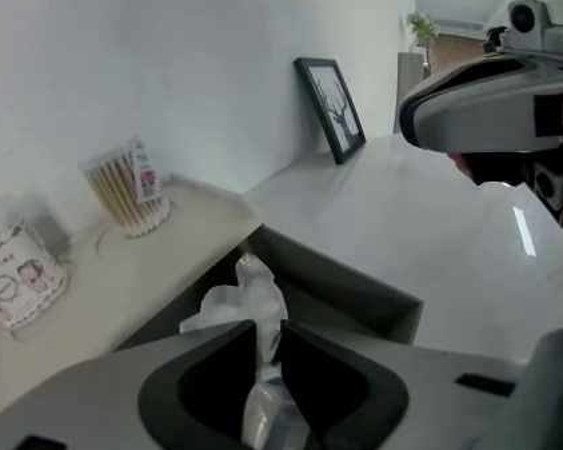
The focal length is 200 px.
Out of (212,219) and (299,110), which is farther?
(299,110)

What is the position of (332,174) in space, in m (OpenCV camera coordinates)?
(0.091, -0.090, 0.347)

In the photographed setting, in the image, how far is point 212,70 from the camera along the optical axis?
20.1 cm

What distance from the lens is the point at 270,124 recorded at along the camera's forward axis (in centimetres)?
30.6

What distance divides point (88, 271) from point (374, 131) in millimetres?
889

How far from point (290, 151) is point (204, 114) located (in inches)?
7.41

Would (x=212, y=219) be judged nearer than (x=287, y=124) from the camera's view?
Yes

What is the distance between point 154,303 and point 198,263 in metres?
0.036

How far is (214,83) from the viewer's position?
21.0 centimetres

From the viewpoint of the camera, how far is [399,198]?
27.6 cm

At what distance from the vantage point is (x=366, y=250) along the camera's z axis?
211mm

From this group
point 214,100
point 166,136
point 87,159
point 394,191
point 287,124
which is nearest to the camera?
point 87,159

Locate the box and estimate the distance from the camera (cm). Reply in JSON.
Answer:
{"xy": [355, 291], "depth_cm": 12.2}

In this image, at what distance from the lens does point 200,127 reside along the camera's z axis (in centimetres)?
22.0

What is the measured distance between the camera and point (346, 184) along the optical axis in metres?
0.313

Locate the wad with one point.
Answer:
(248, 298)

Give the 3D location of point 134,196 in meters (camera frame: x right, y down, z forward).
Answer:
(-0.107, -0.020, 0.125)

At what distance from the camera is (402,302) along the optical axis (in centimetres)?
10.1

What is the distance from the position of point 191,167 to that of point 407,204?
0.296 metres
